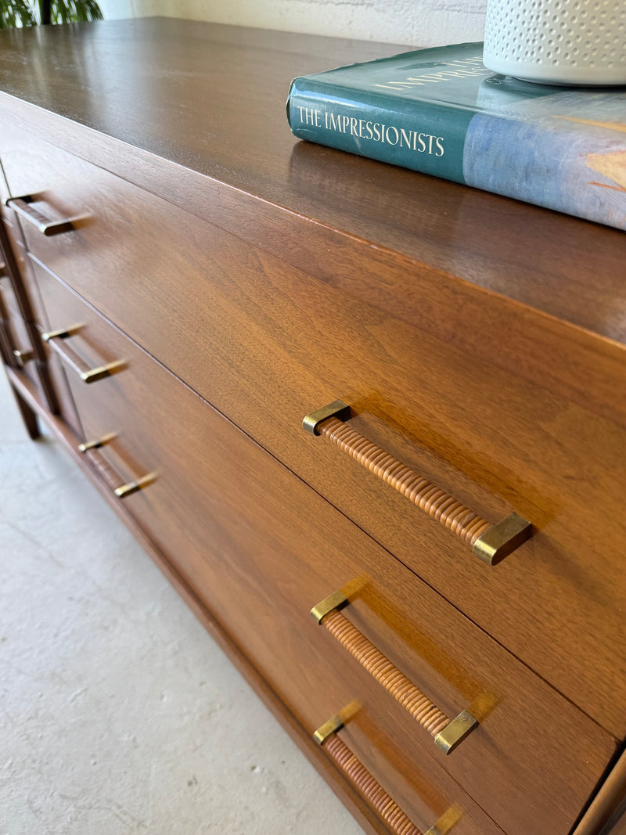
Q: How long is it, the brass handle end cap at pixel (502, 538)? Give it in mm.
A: 26 millimeters
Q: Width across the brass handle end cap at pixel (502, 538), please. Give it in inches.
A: 0.5 inches
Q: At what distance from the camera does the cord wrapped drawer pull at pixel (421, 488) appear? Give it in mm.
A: 423 millimeters
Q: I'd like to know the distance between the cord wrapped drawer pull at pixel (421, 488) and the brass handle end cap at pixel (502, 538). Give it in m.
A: 0.045 meters
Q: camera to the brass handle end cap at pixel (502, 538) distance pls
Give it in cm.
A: 39.7 centimeters
